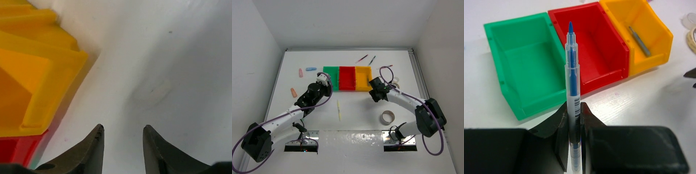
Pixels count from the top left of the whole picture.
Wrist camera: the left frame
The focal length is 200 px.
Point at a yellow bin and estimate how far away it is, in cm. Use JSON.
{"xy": [7, 76], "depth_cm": 24.3}
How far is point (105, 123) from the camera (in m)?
0.23
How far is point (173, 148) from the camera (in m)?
0.10
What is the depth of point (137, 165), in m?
0.24
